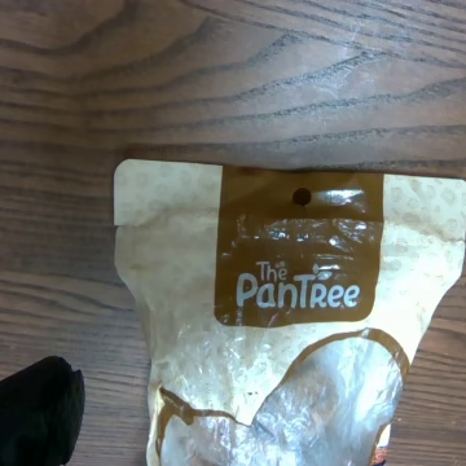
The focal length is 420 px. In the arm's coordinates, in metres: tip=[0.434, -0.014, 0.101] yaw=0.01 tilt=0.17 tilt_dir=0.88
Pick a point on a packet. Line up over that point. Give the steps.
Packet: at (290, 269)
Spot straight below the gripper: (252, 253)
Gap right in the image ~ 0.016 m
Gap up in the image ~ -0.007 m
Image right, in the arm's axes = (cos(yaw), sin(yaw)) = (cos(0.01), sin(0.01)) = (1.000, 0.010)
Image up, in the arm's axes = (-sin(yaw), cos(yaw)) = (-0.010, 1.000)
Move = gap right * image right + gap up * image up = 0.016 * (1.000, 0.010) + (-0.007) * (-0.010, 1.000) = (0.016, -0.007) m
Target = tip + move = (0.434, -0.014) + (0.016, -0.007) = (0.450, -0.021) m
Distance to move = sqrt(0.016**2 + (-0.007)**2) = 0.017 m
Lined up before the move (within 0.02 m)? 0.017 < 0.02, so yes
